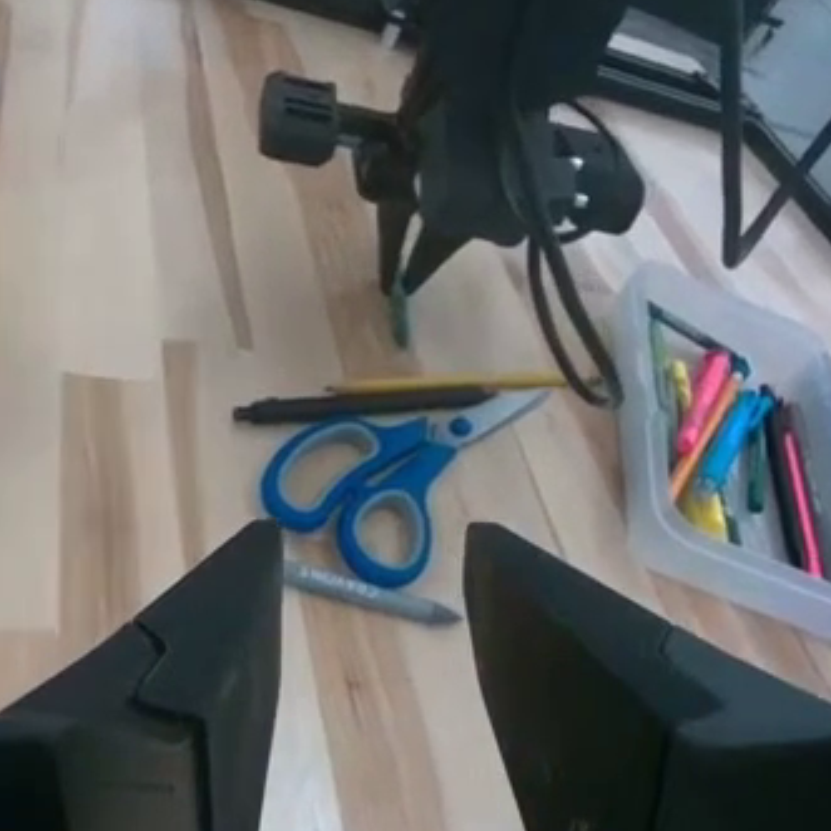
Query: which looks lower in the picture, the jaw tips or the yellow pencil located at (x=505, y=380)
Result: the jaw tips
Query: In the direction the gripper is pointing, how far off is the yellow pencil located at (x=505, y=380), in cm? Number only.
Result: 31.3
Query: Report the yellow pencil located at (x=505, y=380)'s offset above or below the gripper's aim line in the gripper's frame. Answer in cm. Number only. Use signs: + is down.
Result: 8.0
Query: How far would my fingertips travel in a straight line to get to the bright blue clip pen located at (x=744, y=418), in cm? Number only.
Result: 41.5
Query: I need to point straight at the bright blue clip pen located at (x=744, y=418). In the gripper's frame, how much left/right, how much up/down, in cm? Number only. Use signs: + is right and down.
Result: [23.6, 10.6]
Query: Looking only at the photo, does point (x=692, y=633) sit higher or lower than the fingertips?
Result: lower
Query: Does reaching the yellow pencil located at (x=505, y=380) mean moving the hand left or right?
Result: right
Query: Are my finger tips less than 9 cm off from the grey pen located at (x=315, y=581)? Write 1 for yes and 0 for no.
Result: 0
